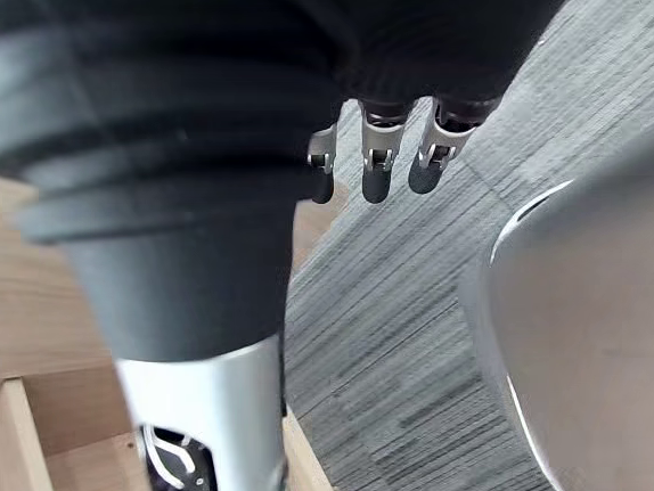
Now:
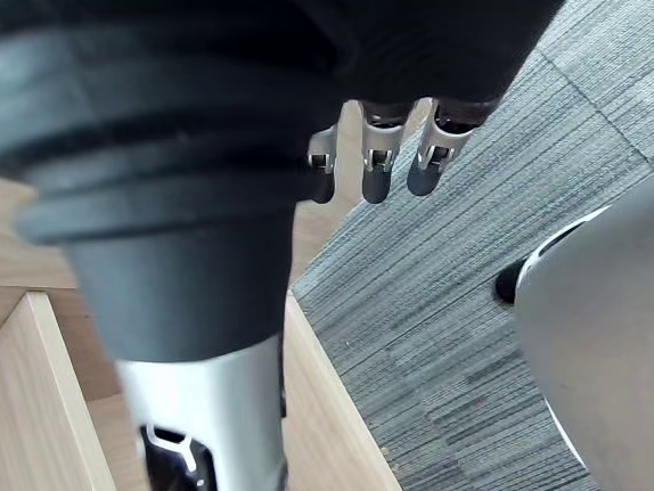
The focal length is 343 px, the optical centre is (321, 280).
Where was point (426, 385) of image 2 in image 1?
[368, 429]
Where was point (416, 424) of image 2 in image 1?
[361, 464]
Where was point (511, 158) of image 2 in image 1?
[423, 230]
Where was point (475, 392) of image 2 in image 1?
[408, 436]
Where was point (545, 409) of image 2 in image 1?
[466, 452]
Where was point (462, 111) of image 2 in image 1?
on the gripper
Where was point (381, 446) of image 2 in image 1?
[333, 485]
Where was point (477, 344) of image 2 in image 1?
[407, 392]
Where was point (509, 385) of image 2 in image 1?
[435, 430]
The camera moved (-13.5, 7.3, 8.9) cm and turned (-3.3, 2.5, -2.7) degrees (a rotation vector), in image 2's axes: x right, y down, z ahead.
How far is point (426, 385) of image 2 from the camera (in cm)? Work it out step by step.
Same point in image 1: (368, 429)
Lens distortion: small
With the camera's turn undone = (368, 429) rotated by (3.3, -2.5, 2.7) degrees = (346, 407)
Shift in x = 346 − 426 = -80 px
Pixels from centre = 346 − 321 = 25 px
Depth = (focal length × move right − pixels from centre × move ahead) ÷ shift = (343 × (-13.5) − 25 × 8.9) ÷ (-80) = (-4630.5 − 222.5) ÷ (-80) = -4853 ÷ (-80) = 60.7 cm
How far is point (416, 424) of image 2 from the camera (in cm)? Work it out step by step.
Same point in image 1: (361, 464)
Lens distortion: small
With the camera's turn undone = (361, 464) rotated by (3.3, -2.5, 2.7) degrees = (337, 440)
Shift in x = 337 − 416 = -79 px
Pixels from centre = 337 − 321 = 16 px
Depth = (focal length × move right − pixels from centre × move ahead) ÷ shift = (343 × (-13.5) − 16 × 8.9) ÷ (-79) = (-4630.5 − 142.4) ÷ (-79) = -4772.9 ÷ (-79) = 60.4 cm
